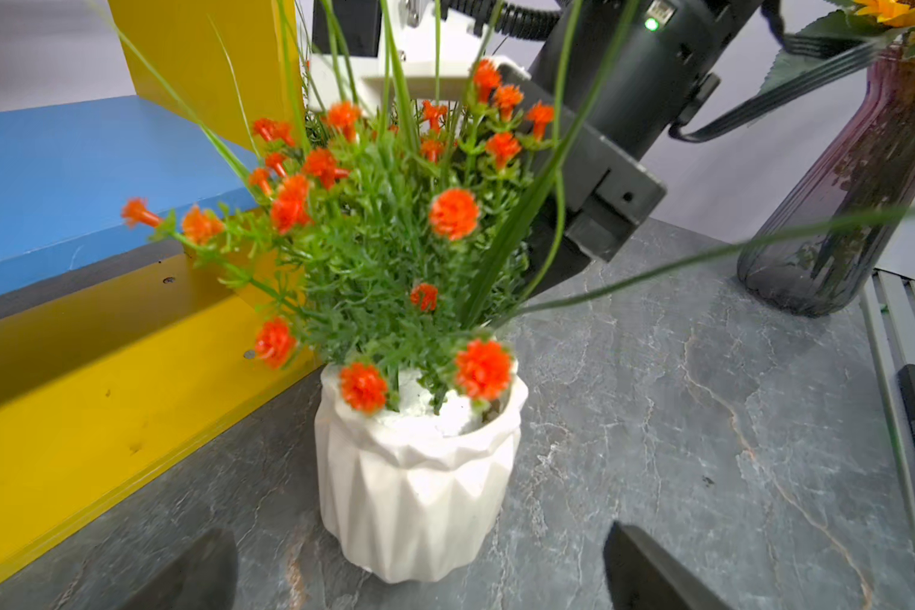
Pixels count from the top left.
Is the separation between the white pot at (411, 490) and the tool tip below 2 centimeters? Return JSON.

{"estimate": false}

